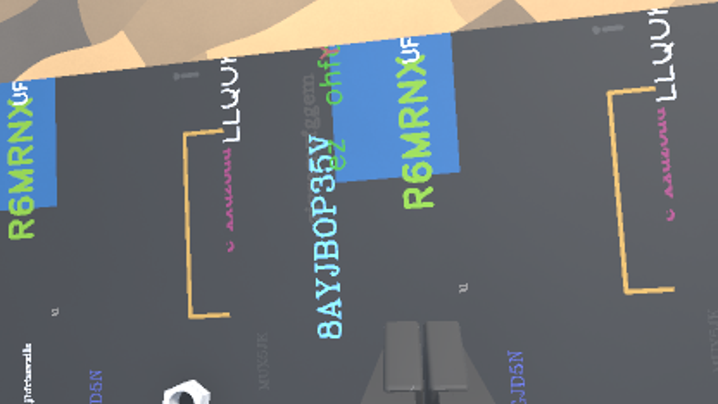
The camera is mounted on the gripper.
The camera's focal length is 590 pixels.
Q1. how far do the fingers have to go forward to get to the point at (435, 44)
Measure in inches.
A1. ~2.5 in

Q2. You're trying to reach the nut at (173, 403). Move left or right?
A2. left

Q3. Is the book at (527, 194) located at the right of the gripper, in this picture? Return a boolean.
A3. true

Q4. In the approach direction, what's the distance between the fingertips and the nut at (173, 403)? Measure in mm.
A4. ~20 mm

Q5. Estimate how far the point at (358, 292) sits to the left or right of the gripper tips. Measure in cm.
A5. 1.4 cm left

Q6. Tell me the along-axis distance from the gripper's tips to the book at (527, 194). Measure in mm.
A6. ~39 mm

